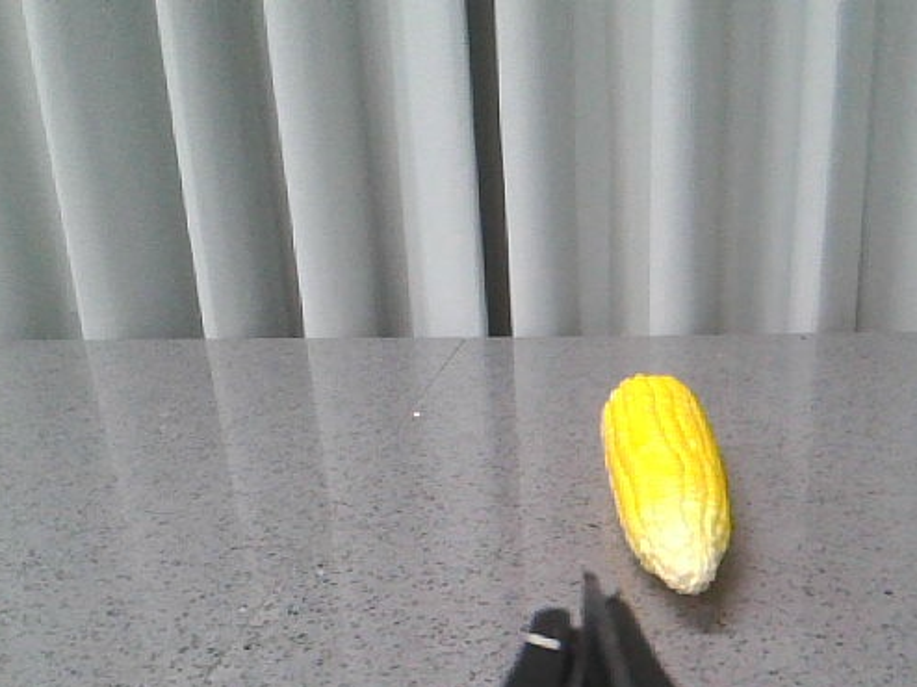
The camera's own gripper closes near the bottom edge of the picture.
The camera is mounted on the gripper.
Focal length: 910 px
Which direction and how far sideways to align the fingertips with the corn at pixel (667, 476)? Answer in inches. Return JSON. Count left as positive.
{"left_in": -1.3}
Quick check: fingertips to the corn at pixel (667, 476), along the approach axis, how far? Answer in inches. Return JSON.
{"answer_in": 8.9}
